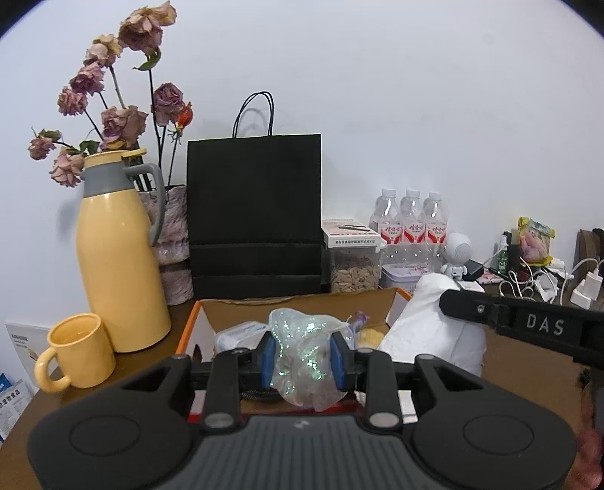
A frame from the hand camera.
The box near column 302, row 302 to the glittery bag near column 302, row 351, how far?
Around 280mm.
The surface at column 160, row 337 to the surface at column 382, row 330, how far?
Around 372mm.
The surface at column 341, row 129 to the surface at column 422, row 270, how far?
Around 354mm.
